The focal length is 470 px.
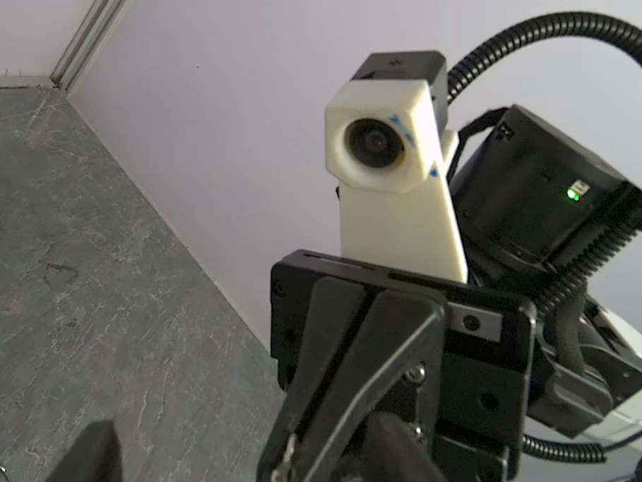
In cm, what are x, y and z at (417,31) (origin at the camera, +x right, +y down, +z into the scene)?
(12.7, -26.8, 65.2)

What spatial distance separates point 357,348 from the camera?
0.545 feet

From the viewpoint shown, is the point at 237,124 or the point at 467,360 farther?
the point at 237,124

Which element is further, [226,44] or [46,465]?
[226,44]

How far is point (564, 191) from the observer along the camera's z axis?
0.758 ft

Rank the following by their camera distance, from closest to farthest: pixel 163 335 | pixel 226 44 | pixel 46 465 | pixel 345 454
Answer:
pixel 345 454, pixel 46 465, pixel 163 335, pixel 226 44

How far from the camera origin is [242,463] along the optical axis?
59.3cm

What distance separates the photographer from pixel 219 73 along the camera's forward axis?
718mm

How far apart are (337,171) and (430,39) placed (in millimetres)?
548

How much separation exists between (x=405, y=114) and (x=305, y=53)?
1.899 ft

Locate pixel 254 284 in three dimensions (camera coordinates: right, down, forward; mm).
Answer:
(-115, 64, 796)

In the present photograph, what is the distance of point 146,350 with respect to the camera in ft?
1.875

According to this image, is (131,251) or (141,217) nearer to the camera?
(131,251)

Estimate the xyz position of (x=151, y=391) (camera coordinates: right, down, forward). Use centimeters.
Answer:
(-19.7, 15.9, 54.4)

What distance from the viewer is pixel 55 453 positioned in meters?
0.423

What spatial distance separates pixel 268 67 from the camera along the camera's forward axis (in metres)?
0.702

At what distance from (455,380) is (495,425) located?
0.018m

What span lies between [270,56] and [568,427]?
0.577 meters

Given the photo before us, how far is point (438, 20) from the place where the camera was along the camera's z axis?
2.115ft

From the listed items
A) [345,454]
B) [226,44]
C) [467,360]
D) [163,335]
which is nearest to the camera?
[345,454]

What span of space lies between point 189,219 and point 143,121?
0.583 ft

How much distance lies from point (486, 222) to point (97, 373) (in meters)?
0.434

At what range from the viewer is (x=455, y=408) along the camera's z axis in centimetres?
19.6
